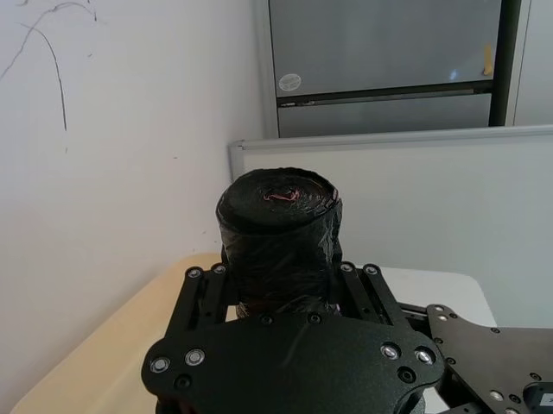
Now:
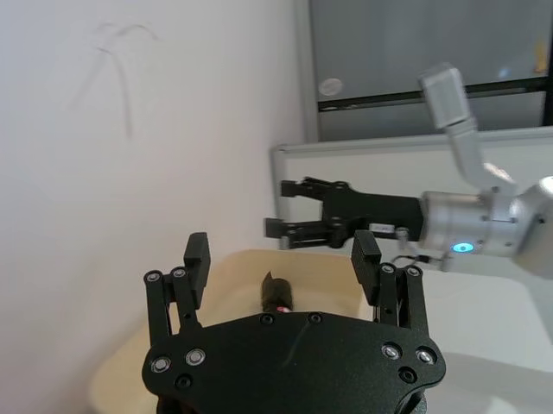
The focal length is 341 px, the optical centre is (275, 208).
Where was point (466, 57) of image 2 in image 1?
[420, 57]
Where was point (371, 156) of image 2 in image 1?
[329, 153]
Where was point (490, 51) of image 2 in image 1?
[442, 52]
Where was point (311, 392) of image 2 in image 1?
on the gripper
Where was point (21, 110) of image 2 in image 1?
out of view
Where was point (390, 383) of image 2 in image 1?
on the gripper
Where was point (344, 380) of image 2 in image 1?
on the gripper
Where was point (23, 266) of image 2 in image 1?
out of view
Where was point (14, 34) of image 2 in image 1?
out of view
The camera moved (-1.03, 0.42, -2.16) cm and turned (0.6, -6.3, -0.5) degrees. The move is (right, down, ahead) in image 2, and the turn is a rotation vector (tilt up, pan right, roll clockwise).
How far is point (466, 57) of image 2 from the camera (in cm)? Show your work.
Same point in image 1: (420, 57)
Lens distortion: small
Corrected for the turn = (420, 57) rotated by (-0.6, 6.3, 0.5) degrees = (467, 54)
Shift in y = 54 - 57 = -3 px, too small to triangulate
Depth by eye: about 108.0 cm
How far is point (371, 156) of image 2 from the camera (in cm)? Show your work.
Same point in image 1: (329, 153)
Lens distortion: small
Corrected for the turn = (329, 153) rotated by (-0.6, 6.3, 0.5) degrees = (369, 156)
Shift in x = 369 - 371 = -2 px, too small to triangulate
Depth by eye: about 79.7 cm
